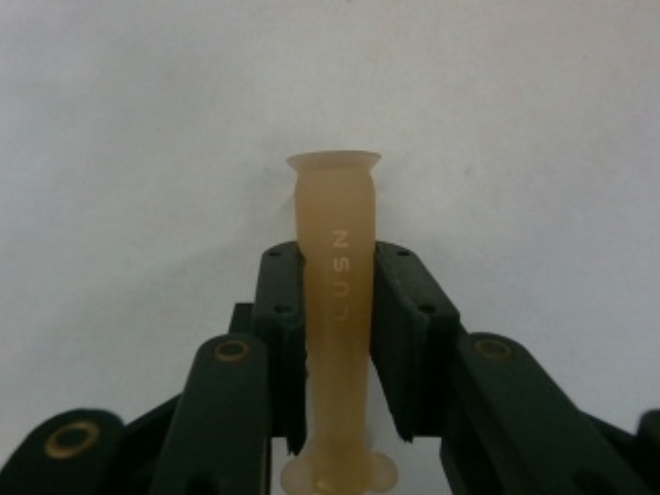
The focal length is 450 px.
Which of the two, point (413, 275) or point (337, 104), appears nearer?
point (413, 275)

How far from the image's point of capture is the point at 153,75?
0.115m

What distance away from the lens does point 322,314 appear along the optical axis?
0.084 meters

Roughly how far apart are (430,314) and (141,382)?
79 millimetres

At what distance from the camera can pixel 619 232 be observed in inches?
5.02

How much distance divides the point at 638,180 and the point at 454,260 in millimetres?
57

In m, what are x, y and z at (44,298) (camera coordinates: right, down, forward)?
(-0.073, 0.013, 0.109)

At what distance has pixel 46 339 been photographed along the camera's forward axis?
10.8cm

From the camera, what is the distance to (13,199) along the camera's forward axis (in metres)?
0.109

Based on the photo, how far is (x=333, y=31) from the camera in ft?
0.397

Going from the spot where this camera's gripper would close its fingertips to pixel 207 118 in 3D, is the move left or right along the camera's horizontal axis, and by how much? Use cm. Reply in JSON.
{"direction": "left", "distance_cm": 3.4}

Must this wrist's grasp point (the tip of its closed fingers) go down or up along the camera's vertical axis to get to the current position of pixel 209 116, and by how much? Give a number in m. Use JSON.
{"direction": "up", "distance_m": 0.042}

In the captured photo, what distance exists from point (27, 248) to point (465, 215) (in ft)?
0.376

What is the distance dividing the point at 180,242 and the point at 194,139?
2.7 cm

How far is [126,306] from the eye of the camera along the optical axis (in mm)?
111

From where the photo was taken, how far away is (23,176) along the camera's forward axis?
0.360ft

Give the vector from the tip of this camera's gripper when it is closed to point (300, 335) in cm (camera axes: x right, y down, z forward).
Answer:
(-0.6, 0.6, -4.5)

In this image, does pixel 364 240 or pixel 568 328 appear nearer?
pixel 364 240

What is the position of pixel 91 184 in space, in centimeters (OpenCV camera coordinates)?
(-6.2, -1.6, 11.2)

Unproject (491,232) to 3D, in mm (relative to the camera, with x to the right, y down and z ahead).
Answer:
(43, -4, 123)

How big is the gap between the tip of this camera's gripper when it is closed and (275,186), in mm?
29

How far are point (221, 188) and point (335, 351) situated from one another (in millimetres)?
55

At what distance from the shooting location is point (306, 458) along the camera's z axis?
3.48 inches

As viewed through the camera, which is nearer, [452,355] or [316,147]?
[452,355]

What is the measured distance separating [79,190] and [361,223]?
0.251 feet
